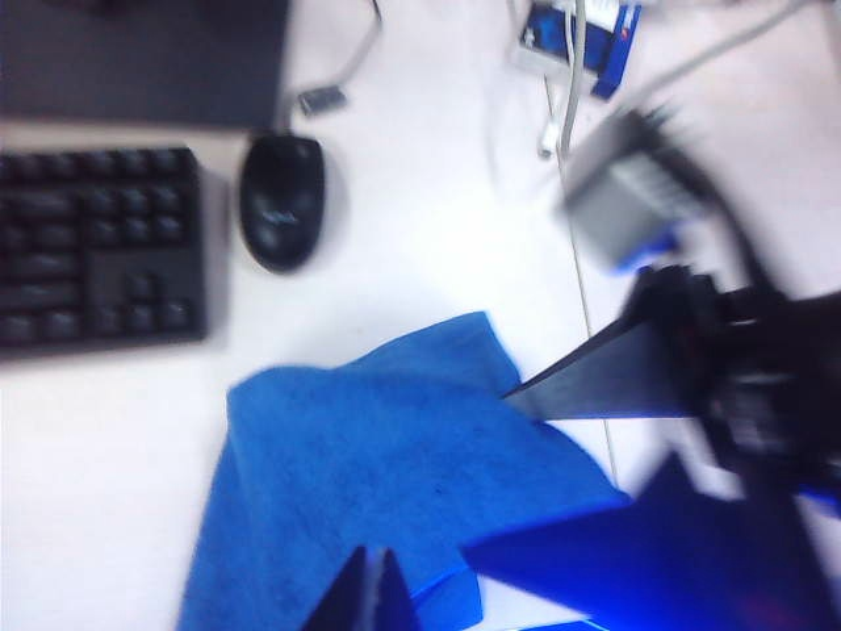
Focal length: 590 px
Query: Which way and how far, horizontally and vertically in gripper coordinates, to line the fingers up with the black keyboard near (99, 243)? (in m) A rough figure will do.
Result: left by 0.21 m and down by 0.07 m
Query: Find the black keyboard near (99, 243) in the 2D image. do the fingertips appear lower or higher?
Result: lower
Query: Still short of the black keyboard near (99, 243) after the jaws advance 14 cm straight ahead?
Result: yes
